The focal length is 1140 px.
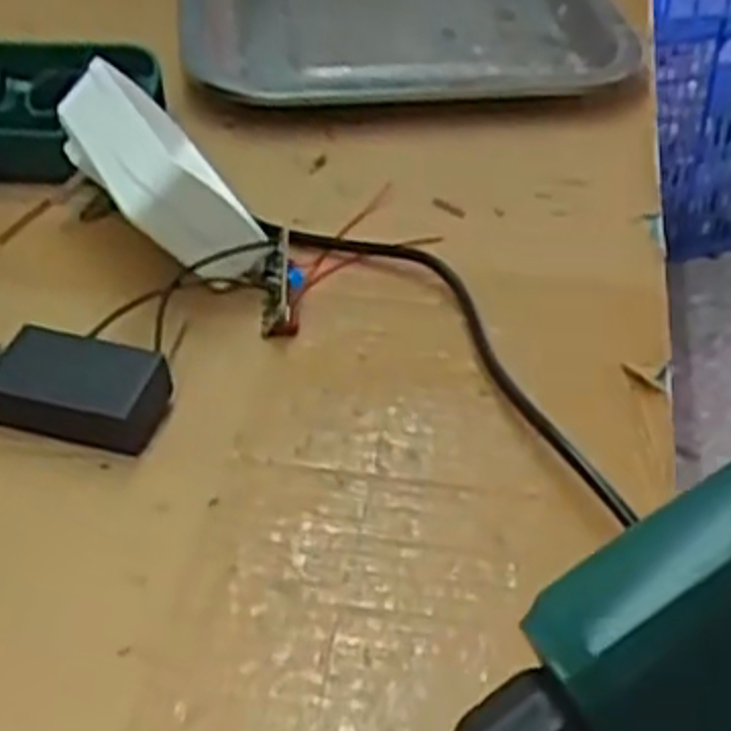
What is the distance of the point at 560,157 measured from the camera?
0.479 m

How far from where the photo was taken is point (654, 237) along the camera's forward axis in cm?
44.2

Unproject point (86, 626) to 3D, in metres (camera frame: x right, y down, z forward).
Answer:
(-0.071, 0.067, 0.296)

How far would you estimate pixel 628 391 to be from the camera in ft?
1.214

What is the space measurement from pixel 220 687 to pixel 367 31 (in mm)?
409

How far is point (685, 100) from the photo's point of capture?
6.366 feet

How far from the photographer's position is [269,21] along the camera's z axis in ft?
1.915

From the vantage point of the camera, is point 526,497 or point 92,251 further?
point 92,251

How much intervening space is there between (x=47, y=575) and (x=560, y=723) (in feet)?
0.568

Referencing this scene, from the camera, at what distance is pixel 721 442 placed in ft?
5.180

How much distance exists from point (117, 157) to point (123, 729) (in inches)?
7.73

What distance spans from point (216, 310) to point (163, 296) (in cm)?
2.1

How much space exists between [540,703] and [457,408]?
17.8cm

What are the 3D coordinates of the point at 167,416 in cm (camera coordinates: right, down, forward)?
(-6.1, 1.6, 35.6)

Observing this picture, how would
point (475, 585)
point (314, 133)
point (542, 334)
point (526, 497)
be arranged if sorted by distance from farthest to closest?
point (314, 133), point (542, 334), point (526, 497), point (475, 585)

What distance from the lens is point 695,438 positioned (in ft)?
5.204

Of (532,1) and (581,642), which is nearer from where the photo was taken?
(581,642)

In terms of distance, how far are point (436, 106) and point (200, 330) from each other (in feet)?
0.558

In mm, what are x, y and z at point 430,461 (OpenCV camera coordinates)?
(20, 29, 342)

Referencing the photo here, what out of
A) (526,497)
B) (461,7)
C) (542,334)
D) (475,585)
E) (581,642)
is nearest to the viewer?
(581,642)

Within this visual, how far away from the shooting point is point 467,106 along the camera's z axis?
50.2cm

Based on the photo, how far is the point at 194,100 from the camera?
506 mm

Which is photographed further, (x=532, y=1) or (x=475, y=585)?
(x=532, y=1)
